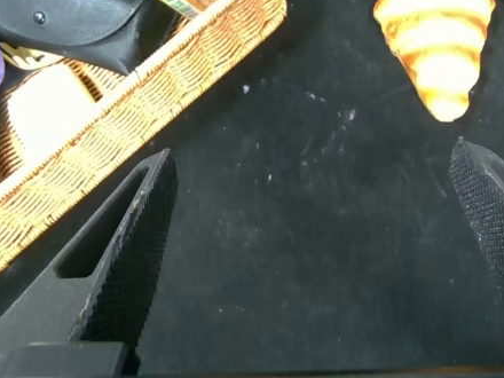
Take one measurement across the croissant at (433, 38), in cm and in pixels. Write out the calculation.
Physical span: about 7.4 cm
Opposite edges: (382, 27), (481, 49)
Span in pixels = sqrt((481 - 382)^2 + (49 - 27)^2) = 101 px
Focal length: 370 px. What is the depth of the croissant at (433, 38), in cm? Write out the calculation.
Depth = focal length * physical span / span in pixels = 370 * 7.4 / 101 = 27.1 cm
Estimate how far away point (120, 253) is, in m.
0.07
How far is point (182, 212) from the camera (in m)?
0.29
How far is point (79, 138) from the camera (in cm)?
25.1
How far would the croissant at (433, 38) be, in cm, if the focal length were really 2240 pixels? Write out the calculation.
Depth = focal length * physical span / span in pixels = 2240 * 7.4 / 101 = 164.1 cm
